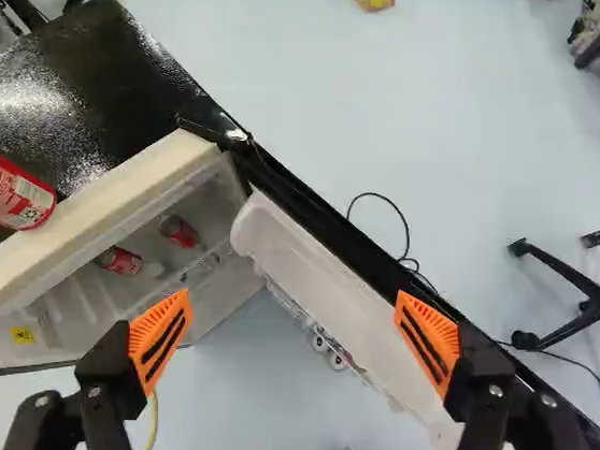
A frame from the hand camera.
the spot at pixel 487,197 depth from viewpoint: 120.2 cm
the spot at pixel 446,124 depth estimate: 136.1 cm
depth of the spot at pixel 106,211: 27.4 cm
camera depth of the spot at pixel 154,155: 30.0 cm
spatial distance the spot at pixel 445,264 to the spot at pixel 12,360: 125.9 cm
